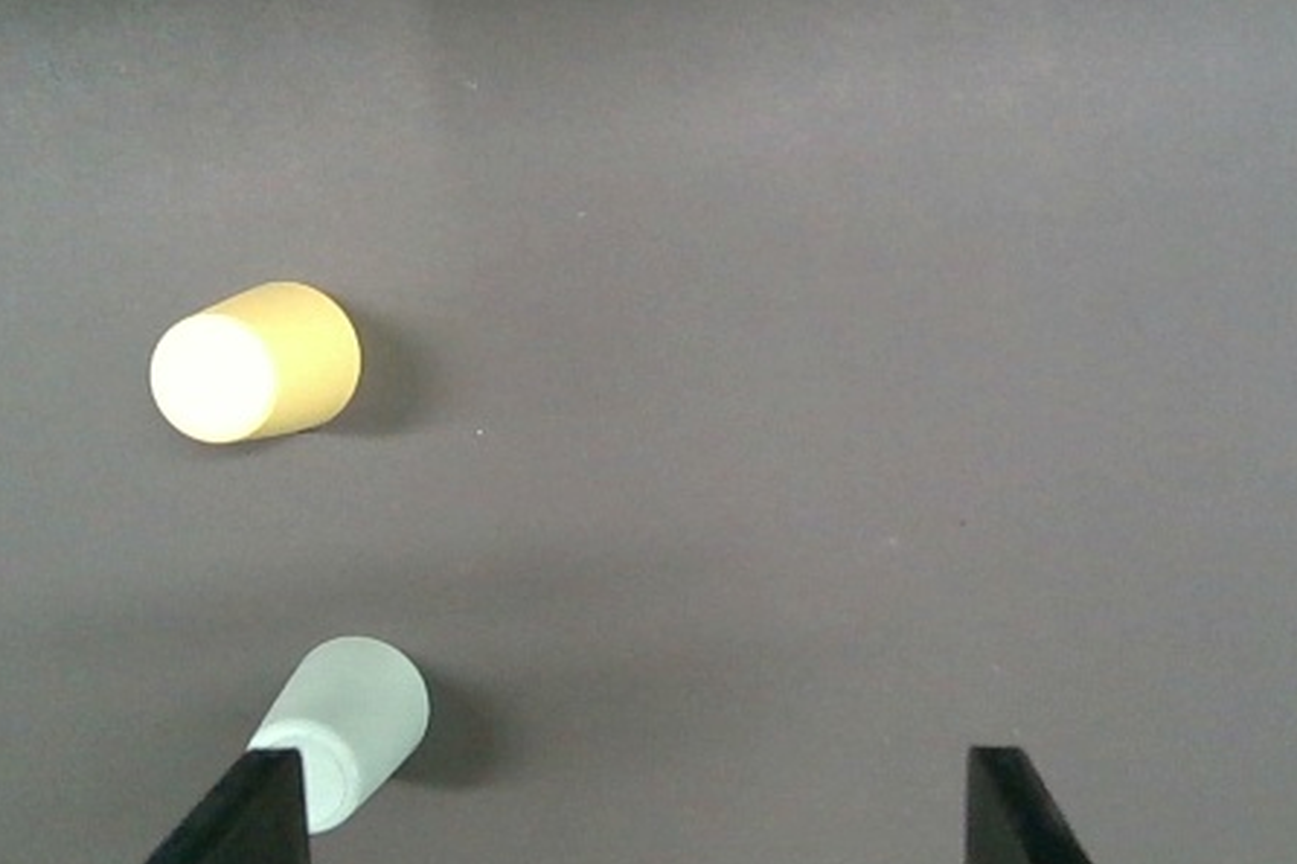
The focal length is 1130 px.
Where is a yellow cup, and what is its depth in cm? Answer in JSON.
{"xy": [263, 365], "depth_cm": 48.7}
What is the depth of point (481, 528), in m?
0.58
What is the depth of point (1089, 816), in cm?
59.4
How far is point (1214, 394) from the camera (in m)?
0.56
